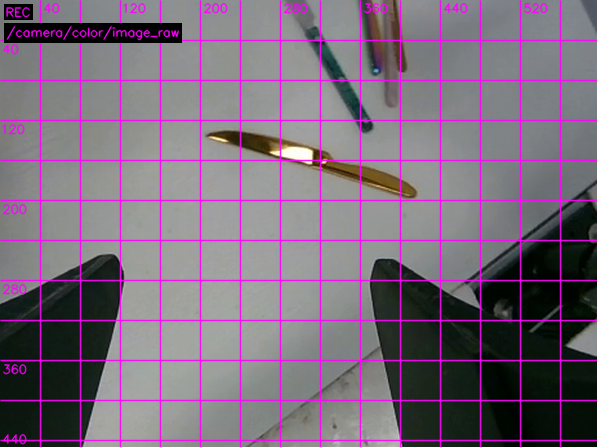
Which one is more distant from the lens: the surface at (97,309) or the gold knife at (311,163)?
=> the gold knife at (311,163)
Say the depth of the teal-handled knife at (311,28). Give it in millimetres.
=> 486 mm
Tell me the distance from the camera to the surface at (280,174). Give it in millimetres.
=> 465 mm
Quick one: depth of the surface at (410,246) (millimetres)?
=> 511 mm
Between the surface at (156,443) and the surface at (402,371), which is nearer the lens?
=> the surface at (402,371)
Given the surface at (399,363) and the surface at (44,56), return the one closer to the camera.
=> the surface at (399,363)
